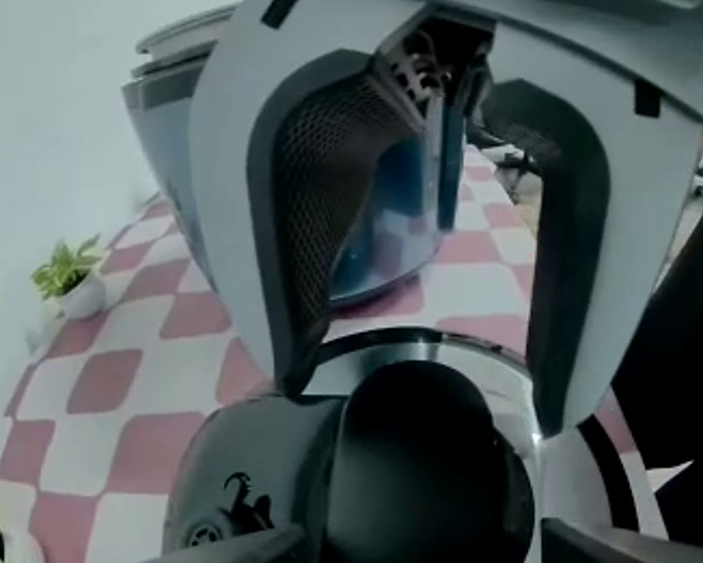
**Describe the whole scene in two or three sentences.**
A close, wide-angle view shows a pale grey and black appliance-like object with a curved opening, standing on a checkered surface. A small leafy plant in a white pot is on the left, in front of a plain pale wall. Dark shapes fill part of the right edge, and dark gripper parts reach in at the bottom.

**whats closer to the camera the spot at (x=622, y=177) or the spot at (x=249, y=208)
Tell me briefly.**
Looks like the spot at (x=622, y=177).

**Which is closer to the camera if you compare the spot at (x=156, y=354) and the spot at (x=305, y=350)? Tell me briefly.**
The spot at (x=305, y=350) sits closer.

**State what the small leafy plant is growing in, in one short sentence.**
The plant is in a small white pot.

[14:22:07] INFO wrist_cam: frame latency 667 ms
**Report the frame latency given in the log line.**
667 ms

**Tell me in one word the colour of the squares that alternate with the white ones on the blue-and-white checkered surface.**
Pink

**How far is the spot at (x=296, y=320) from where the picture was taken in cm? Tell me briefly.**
I'd estimate 10.4 cm.

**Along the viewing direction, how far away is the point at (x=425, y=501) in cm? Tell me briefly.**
The point at (x=425, y=501) sits about 6.9 cm away.

